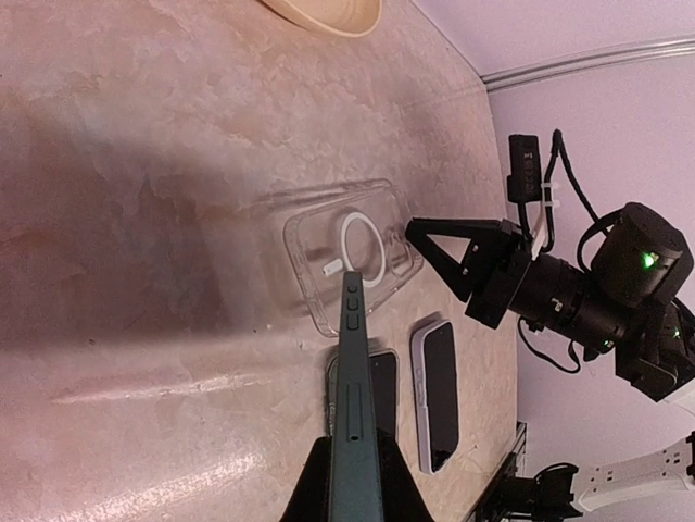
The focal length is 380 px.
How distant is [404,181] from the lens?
0.35 m

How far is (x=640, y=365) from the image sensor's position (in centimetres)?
22.9

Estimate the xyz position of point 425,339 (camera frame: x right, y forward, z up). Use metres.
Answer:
(0.068, 0.335, -0.070)

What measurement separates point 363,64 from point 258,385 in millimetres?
282

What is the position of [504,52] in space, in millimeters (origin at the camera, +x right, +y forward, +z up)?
(300, 622, 402)

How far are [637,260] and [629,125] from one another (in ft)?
1.85

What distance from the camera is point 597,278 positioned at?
0.835 feet

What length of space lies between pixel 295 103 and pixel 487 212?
1.328ft

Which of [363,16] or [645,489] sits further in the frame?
[645,489]

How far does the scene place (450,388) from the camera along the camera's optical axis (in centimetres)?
36.9

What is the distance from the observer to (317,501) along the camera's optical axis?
0.210 feet

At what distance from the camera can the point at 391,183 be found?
0.34 m

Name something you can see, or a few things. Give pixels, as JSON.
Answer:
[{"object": "clear phone case", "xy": [344, 252]}]

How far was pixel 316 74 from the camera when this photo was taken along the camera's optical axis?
0.27 m

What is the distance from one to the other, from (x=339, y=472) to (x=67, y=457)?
0.13m

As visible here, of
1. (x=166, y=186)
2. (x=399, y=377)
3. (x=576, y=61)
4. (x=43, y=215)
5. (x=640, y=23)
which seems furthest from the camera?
(x=576, y=61)

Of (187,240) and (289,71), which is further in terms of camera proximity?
(289,71)

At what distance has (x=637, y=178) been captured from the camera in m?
0.57
